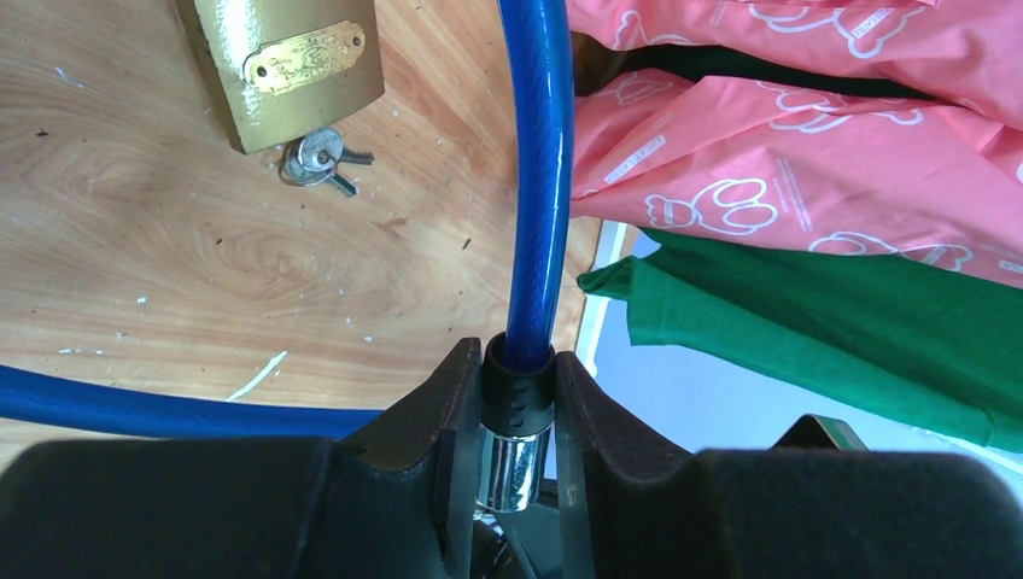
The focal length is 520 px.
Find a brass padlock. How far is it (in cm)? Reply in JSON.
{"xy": [286, 53], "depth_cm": 16.8}
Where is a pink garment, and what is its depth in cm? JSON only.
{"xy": [734, 159], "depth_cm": 24.7}
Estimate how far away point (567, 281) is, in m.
0.564
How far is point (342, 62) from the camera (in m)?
0.188
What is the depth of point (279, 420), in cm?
14.7
